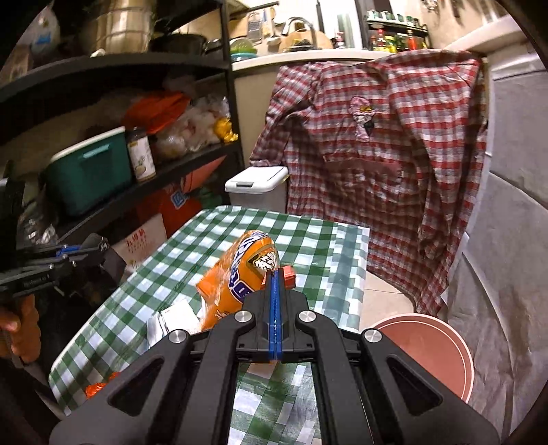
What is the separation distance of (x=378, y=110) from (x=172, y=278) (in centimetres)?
70.0

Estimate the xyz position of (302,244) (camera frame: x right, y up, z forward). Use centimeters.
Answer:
(6.3, -4.5, 45.8)

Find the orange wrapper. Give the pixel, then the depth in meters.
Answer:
[236, 284], 0.137 meters

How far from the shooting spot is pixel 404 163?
507mm

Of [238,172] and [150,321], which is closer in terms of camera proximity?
[150,321]

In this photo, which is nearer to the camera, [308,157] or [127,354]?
[127,354]

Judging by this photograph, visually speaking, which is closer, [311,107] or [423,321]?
[423,321]

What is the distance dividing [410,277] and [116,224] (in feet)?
3.10

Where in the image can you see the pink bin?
(441, 345)

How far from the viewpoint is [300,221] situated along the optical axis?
539 mm

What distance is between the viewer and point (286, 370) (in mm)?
225

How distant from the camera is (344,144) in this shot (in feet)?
2.22

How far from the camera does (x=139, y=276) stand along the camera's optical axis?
392mm

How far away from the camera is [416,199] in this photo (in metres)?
0.51

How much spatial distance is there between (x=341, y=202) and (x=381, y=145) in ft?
1.00

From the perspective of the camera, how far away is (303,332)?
0.244 feet

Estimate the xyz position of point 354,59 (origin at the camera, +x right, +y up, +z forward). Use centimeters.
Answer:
(28.9, 59.3, 54.3)

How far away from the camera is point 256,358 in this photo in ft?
0.22

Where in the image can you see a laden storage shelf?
(171, 166)

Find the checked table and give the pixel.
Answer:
(309,232)

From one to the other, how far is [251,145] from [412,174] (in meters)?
0.67
